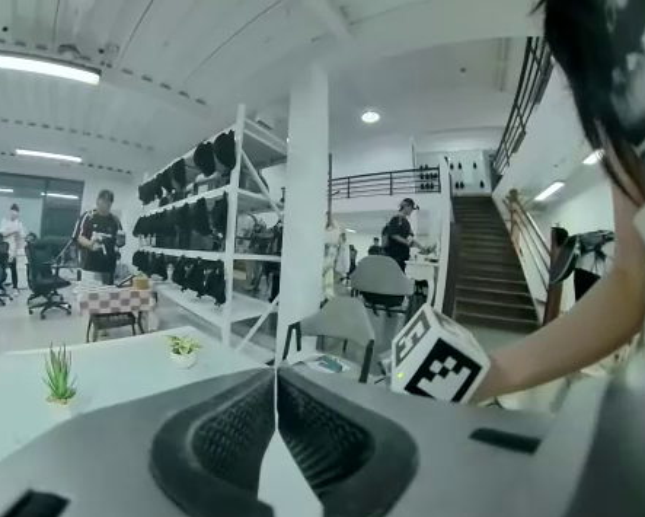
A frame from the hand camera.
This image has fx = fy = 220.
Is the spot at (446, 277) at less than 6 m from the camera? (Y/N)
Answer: Y.
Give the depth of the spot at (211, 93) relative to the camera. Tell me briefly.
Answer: Maybe 2.08 m.
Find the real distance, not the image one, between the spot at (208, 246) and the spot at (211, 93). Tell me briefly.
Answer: I get 1.97 m.
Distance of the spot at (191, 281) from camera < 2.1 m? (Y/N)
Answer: Y.
